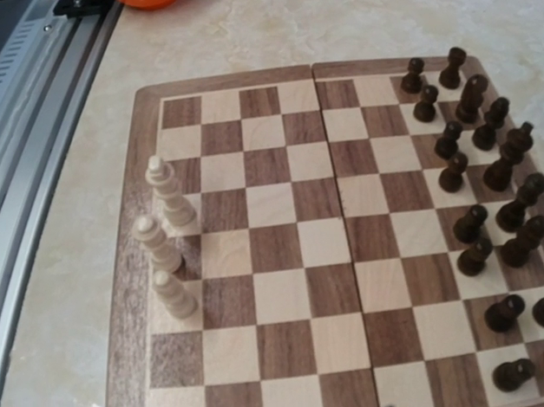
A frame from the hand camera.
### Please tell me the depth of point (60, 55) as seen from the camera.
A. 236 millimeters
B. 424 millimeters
B

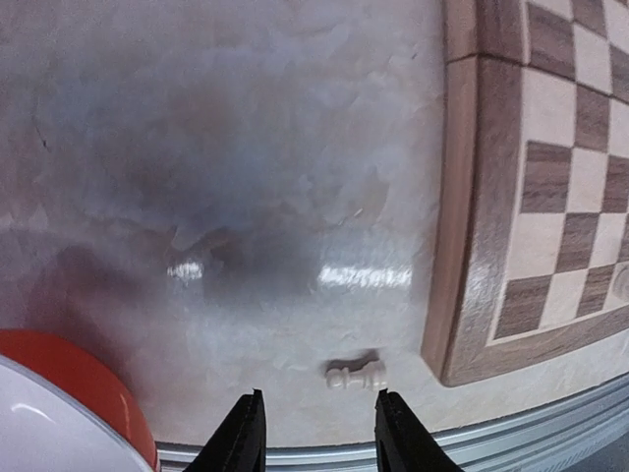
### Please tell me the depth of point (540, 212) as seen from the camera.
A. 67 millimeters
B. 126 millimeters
B

